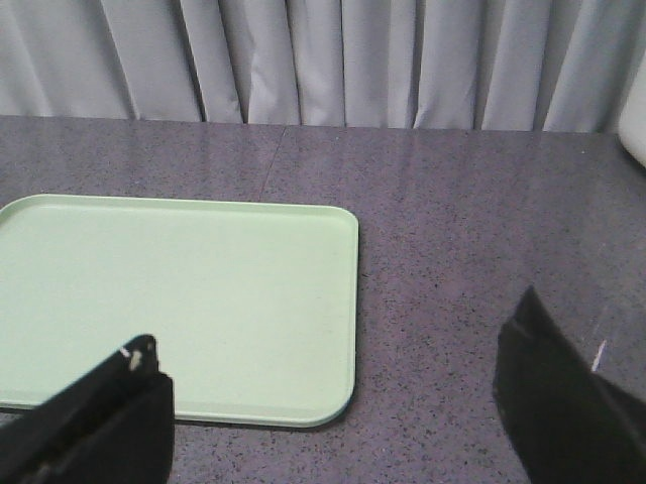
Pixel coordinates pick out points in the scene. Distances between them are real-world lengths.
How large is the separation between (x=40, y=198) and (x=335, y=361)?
1.287ft

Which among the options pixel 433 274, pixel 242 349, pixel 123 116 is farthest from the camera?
pixel 123 116

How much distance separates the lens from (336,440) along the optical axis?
323mm

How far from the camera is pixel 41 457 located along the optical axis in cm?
6.9

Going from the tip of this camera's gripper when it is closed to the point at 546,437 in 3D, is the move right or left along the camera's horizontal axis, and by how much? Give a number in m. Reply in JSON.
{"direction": "right", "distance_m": 0.039}

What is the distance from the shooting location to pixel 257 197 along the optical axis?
57.8 centimetres

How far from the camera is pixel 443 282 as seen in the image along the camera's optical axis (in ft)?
1.477

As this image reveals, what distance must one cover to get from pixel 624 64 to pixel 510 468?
592 mm

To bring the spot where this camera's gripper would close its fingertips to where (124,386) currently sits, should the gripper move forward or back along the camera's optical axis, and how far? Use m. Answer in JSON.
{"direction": "back", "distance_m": 0.023}

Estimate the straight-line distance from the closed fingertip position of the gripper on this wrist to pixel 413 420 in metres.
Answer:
0.245

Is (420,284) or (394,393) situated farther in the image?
(420,284)

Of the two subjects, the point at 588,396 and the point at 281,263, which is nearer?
the point at 588,396

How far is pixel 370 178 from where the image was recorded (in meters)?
0.615

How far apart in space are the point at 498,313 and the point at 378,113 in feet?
1.341

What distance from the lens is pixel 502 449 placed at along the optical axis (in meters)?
0.317

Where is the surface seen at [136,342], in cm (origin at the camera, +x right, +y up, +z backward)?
(-3.9, -2.4, -10.8)

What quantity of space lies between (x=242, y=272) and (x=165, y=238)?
0.100 m

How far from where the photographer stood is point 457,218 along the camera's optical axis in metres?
0.539

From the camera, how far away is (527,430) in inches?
3.94

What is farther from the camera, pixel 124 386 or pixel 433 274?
pixel 433 274

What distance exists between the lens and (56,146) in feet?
2.283

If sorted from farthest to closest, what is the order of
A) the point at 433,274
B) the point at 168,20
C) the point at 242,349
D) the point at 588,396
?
the point at 168,20, the point at 433,274, the point at 242,349, the point at 588,396

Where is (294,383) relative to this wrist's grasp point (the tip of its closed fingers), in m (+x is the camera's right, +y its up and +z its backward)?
(-0.021, -0.078, -0.242)

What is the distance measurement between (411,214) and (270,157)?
0.723 ft

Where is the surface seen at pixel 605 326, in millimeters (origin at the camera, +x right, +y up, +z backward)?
(230, -77, -404)

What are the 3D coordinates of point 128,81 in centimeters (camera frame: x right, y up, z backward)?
(-28.9, 22.6, -75.9)

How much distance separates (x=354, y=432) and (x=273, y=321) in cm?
11.6
